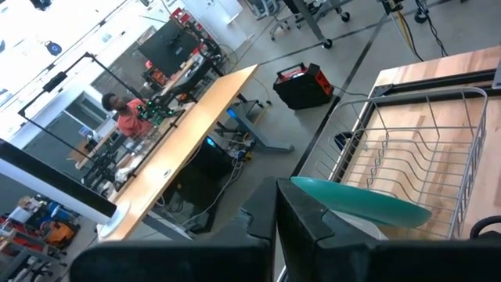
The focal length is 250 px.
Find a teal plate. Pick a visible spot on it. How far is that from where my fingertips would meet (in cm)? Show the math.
Where the fingertips would meet: pixel (276, 187), depth ~ 11.0 cm
Teal plate: pixel (378, 207), depth ~ 39.2 cm
Ahead = object depth - fingertip depth = 39.2 - 11.0 = 28.2 cm
Right of the fingertips ~ 18.6 cm
Down from the fingertips ~ 8.1 cm
Straight-line distance = sqrt(ahead**2 + right**2 + down**2) = sqrt(28.2**2 + 18.6**2 + 8.1**2) = 34.7 cm
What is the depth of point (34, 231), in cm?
472.8
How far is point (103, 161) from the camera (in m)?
2.597
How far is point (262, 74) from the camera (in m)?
4.069
